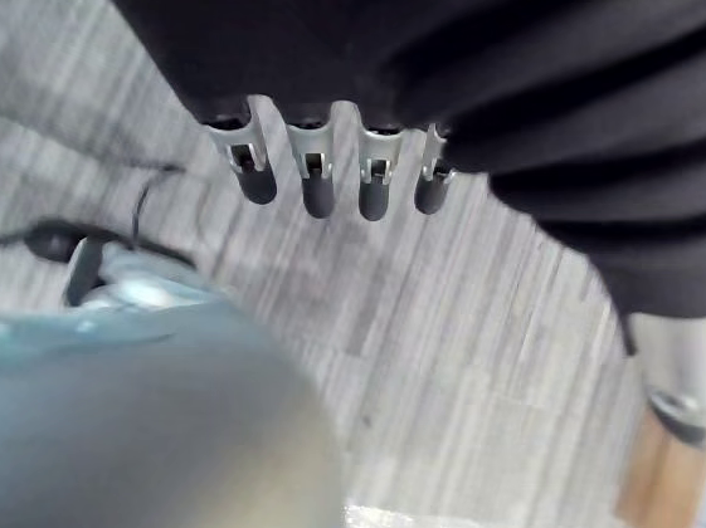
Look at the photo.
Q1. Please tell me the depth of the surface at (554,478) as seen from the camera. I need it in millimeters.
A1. About 934 mm.

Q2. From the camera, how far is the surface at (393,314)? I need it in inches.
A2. I'd estimate 27 in.

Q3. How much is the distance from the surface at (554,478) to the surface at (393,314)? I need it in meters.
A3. About 0.66 m apart.

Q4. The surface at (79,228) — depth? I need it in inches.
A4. The surface at (79,228) sits about 20 in away.

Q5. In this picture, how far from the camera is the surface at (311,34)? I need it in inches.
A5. About 3 in from the camera.

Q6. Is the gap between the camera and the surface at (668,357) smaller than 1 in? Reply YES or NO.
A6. NO.

